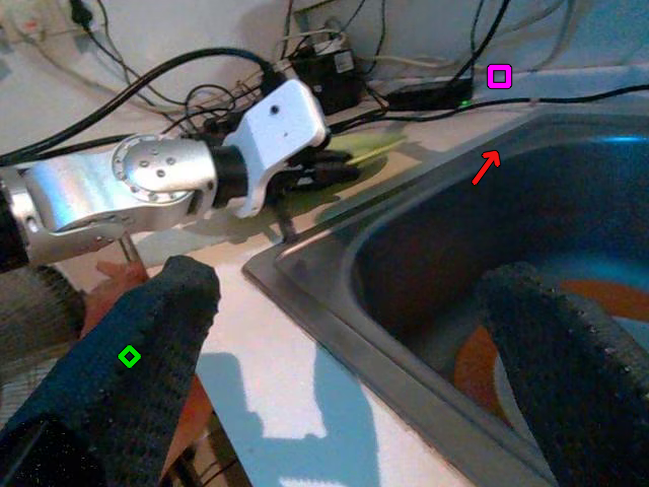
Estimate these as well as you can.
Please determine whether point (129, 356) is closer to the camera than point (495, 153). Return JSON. {"estimate": true}
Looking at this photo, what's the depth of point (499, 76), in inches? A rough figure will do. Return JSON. {"estimate_in": 22}
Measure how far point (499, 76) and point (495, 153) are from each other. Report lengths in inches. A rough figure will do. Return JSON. {"estimate_in": 8}
